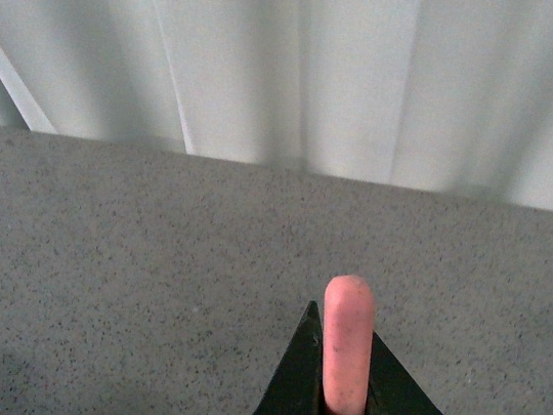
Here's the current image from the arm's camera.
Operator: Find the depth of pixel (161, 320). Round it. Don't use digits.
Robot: thirty-one centimetres
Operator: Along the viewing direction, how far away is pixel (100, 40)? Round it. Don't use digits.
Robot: forty-one centimetres
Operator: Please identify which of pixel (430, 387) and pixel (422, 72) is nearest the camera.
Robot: pixel (430, 387)
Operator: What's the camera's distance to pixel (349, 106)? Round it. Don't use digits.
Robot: thirty-five centimetres
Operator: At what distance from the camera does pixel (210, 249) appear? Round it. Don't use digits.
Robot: thirty-six centimetres
